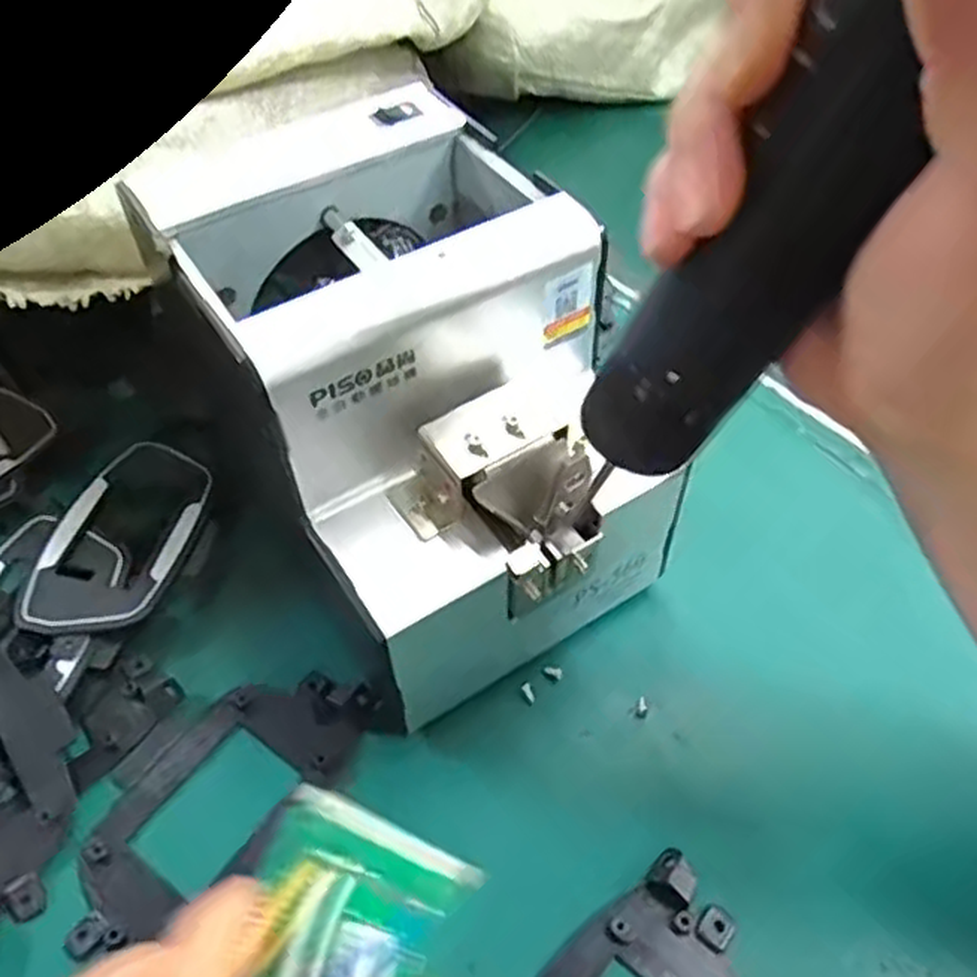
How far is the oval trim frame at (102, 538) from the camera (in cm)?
36.0
